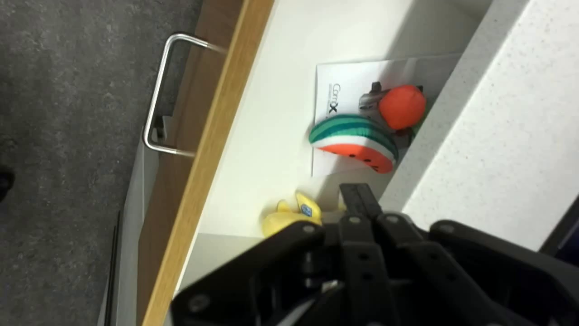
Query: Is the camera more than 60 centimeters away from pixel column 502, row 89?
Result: no
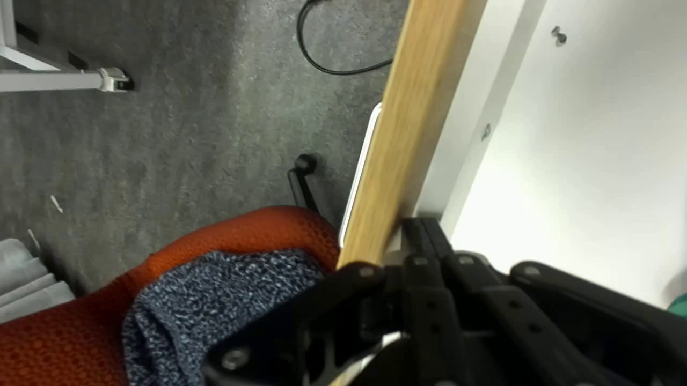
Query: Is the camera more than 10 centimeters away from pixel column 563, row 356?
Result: no
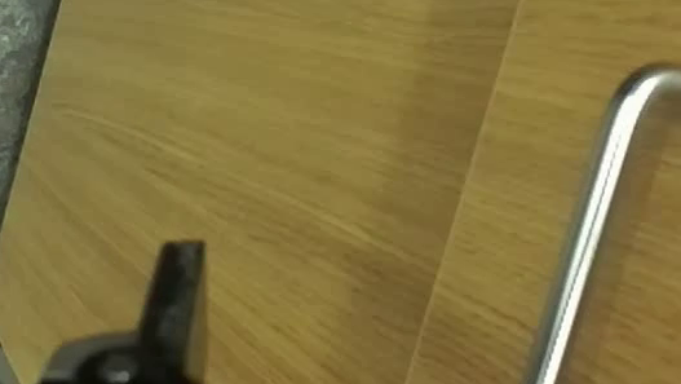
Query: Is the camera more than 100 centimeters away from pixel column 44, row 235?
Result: no
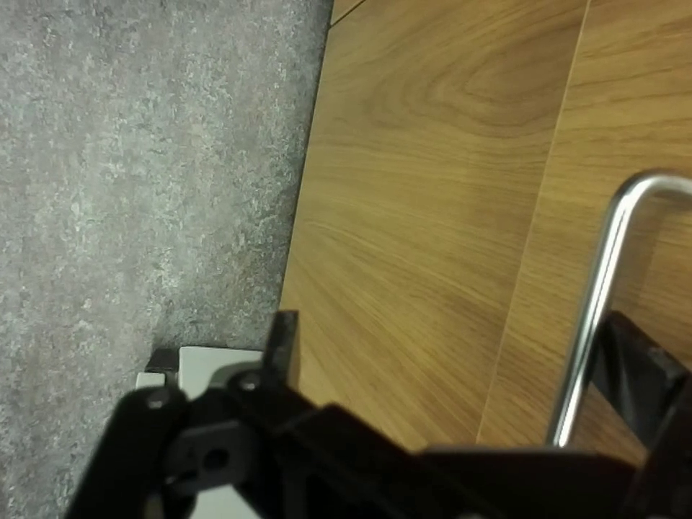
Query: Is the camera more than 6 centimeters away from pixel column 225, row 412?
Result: yes
